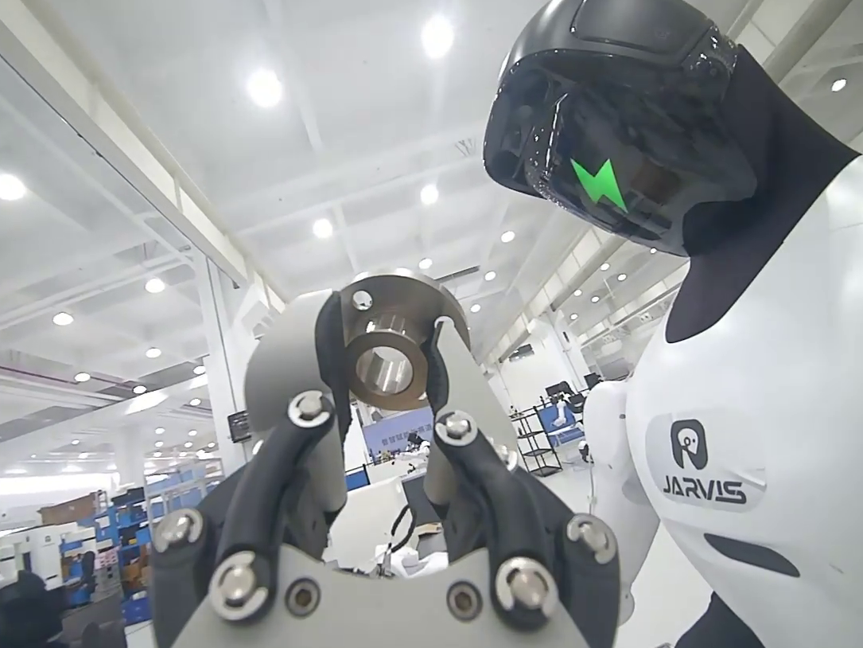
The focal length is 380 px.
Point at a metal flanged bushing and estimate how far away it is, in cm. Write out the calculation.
Position in the image: (390, 311)
Opposite edges: (401, 270), (411, 409)
Apparent size = √((411 − 401)² + (409 − 270)²) = 139 px
Real size ≈ 4.8 cm
Depth = focal length × real size / apparent size = 380 × 4.8 / 139 = 13.1 cm
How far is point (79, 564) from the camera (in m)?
3.675
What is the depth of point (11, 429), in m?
6.271
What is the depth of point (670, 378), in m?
0.274
